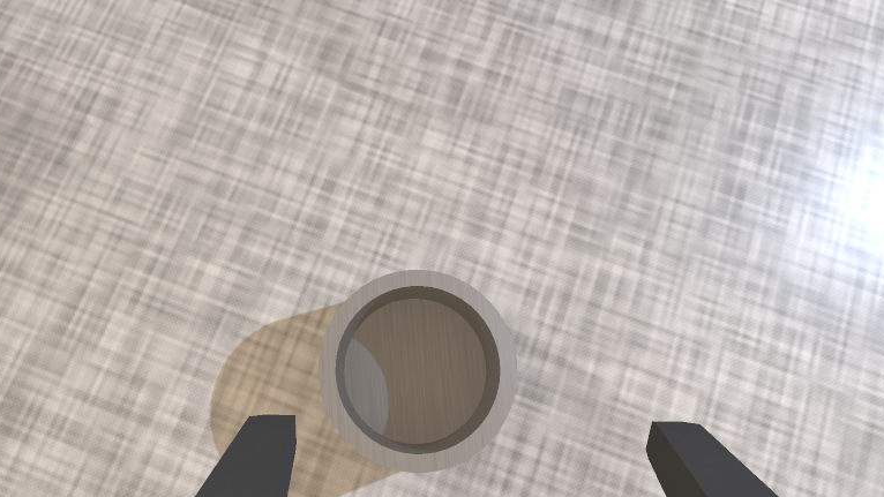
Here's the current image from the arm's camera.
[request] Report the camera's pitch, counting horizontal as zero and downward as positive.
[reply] 77°
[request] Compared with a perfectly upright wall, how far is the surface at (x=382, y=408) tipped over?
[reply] 90°
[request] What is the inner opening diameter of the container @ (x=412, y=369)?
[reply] 3 cm
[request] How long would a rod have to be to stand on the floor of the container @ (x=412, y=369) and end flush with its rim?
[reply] 2 cm
